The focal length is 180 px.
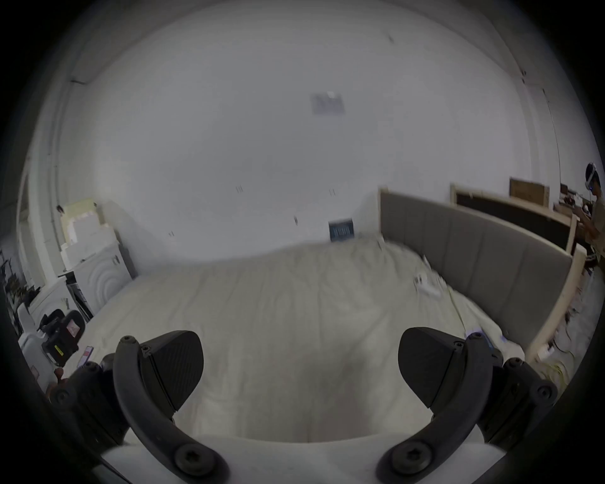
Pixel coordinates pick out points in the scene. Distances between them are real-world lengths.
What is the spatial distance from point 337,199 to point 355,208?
15.3cm

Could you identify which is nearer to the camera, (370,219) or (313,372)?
(313,372)

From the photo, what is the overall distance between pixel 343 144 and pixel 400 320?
1085 mm

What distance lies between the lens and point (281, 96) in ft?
3.034

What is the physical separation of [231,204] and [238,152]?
35.4 cm

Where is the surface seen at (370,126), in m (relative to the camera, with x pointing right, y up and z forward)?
(0.473, 0.820, 1.035)

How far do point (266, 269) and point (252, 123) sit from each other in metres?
0.931

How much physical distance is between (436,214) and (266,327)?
0.783 metres

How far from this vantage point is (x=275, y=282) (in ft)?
2.675

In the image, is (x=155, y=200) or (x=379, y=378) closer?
(x=379, y=378)

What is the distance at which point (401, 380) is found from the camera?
308 millimetres

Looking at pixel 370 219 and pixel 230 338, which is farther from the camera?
pixel 370 219

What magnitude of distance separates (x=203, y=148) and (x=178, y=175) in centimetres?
26.3

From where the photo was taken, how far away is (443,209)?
0.553 metres

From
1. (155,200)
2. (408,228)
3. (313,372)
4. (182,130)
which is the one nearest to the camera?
(313,372)

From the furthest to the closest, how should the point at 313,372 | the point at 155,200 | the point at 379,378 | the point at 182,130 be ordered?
the point at 155,200 → the point at 182,130 → the point at 313,372 → the point at 379,378

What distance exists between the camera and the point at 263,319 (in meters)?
0.595

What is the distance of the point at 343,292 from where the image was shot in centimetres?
66.7

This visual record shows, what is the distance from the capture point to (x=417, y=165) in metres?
1.147

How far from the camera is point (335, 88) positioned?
0.926 metres

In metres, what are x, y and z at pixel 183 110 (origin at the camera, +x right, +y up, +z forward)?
(-0.851, 0.941, 0.854)

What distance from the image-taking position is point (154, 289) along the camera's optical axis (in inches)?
33.91

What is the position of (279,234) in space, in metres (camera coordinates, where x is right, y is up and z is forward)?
(-0.164, 0.056, 1.247)
